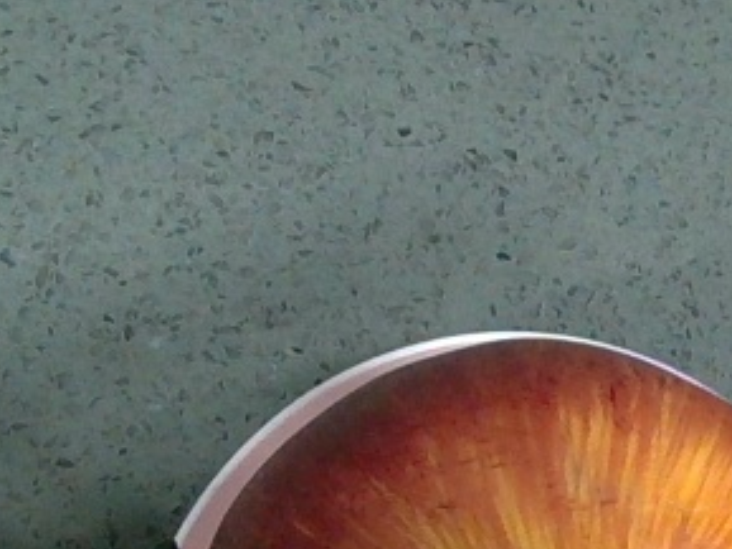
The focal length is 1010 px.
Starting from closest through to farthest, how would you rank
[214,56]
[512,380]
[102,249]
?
[512,380], [102,249], [214,56]

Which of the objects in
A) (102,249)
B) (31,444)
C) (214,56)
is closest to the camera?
(31,444)

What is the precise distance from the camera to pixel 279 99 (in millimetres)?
233

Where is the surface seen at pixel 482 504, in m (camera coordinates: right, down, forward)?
(0.010, 0.019, 0.081)

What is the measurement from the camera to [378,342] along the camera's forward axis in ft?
0.686

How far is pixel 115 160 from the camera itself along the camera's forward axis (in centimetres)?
22.1

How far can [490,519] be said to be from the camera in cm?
8.0

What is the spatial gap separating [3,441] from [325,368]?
62mm

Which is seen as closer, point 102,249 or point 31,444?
point 31,444

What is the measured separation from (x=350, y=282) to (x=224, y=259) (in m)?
0.026

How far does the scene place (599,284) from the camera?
0.221 metres

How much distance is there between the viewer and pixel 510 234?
0.736 feet

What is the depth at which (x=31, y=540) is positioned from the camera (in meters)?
0.182

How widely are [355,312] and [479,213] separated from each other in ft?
0.122

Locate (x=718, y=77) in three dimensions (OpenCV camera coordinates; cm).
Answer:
(8.7, -4.9, 25.1)

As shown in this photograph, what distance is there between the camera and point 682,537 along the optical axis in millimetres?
79

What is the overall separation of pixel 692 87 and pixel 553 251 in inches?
2.44

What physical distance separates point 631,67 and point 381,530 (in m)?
0.193

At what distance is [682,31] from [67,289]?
16.1 centimetres

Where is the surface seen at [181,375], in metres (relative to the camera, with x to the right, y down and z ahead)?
(-0.036, 0.020, 0.201)

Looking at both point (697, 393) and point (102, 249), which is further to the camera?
point (102, 249)

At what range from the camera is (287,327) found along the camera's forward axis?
8.20 inches

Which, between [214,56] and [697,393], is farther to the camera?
[214,56]
